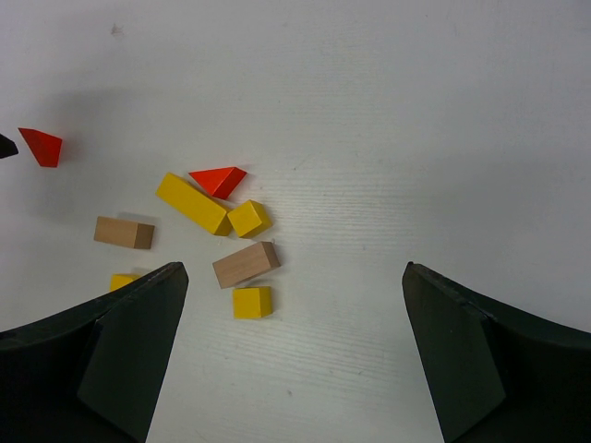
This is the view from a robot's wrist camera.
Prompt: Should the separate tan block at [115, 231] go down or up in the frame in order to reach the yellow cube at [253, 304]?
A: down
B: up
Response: A: down

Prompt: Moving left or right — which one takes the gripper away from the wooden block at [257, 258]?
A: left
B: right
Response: B: right

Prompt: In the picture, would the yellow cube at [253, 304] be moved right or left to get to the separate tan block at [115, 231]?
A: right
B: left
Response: B: left

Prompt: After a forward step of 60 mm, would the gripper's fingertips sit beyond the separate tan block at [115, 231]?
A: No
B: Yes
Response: A: No

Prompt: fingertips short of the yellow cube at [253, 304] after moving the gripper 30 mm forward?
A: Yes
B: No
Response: A: Yes

